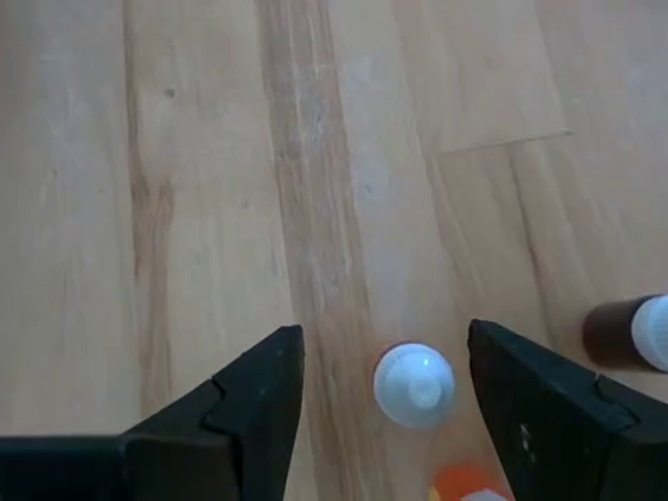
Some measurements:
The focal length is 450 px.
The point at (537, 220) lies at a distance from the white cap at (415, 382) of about 2.9 inches.
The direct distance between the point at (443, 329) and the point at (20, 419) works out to 5.1 inches.
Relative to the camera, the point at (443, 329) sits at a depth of 5.2 inches.
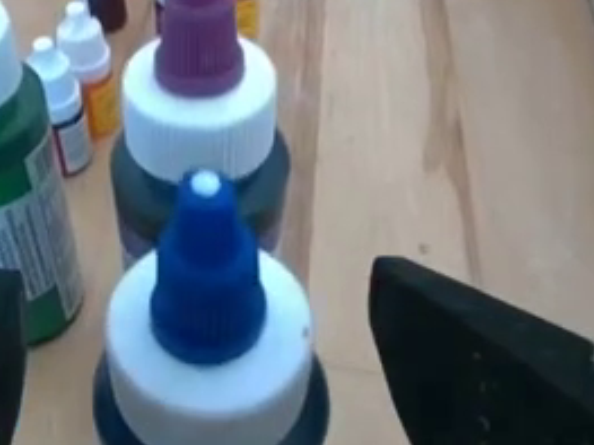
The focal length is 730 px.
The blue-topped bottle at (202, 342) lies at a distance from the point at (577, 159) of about 7.9 inches.
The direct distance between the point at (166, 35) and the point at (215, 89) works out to 0.5 inches.
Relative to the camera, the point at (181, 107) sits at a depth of 4.7 inches.
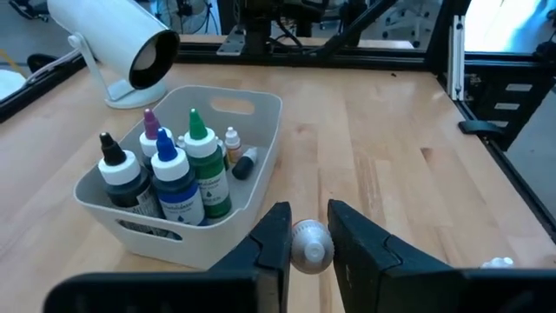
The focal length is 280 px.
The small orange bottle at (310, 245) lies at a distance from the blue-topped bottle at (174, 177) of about 6.6 inches.
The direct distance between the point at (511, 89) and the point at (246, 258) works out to 29.6 inches.
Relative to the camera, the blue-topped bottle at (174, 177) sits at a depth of 9.0 inches.
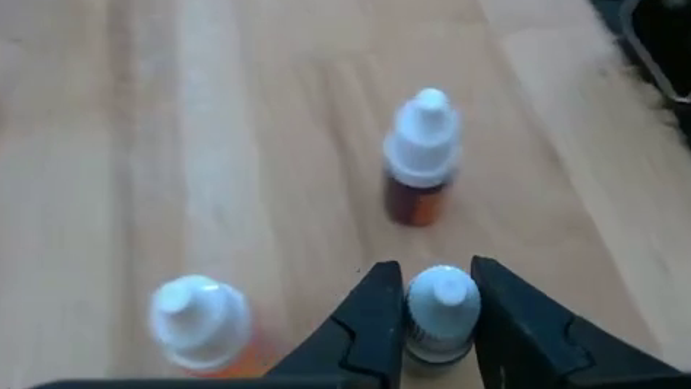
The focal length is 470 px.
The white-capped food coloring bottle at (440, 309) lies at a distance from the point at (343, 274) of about 2.3 inches.
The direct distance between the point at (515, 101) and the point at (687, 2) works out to 2.3 inches.
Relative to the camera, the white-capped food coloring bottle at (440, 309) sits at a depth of 3.3 inches.
